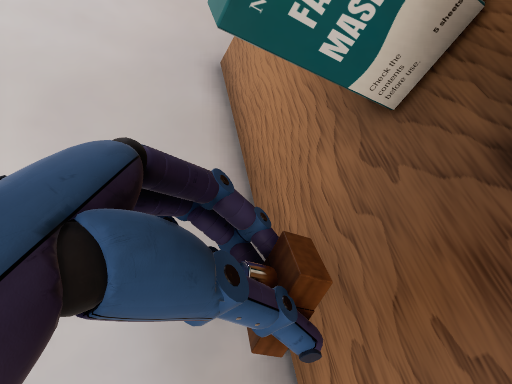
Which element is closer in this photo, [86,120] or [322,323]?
[322,323]

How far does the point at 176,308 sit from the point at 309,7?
0.141 m

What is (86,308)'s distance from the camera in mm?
83

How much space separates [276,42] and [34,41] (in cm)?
28.2

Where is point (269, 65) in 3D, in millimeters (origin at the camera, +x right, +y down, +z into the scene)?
(14, -134, 374)

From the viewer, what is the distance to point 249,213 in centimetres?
18.6

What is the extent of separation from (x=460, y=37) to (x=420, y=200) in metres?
0.092

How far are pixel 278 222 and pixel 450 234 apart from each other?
0.492 feet

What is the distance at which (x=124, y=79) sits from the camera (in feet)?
1.210

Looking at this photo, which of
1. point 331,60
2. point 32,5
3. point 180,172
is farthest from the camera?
point 32,5

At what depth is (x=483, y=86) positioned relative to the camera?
0.178 meters

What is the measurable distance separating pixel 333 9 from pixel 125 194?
129mm

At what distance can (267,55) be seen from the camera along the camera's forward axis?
38.2cm

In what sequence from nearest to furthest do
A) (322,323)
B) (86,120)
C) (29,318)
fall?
(29,318), (322,323), (86,120)

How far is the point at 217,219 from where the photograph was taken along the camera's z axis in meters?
0.197

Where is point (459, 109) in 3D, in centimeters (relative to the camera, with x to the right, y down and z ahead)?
(10.7, -4.3, 18.6)

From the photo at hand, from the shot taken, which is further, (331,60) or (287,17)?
(331,60)

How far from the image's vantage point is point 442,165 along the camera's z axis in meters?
0.189

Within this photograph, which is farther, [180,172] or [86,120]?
[86,120]

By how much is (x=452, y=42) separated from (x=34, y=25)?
1.212 feet

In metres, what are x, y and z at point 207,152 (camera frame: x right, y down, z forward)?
(-0.050, -0.041, 0.365)

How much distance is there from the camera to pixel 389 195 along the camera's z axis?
0.214 m

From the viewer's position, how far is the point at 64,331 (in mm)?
198
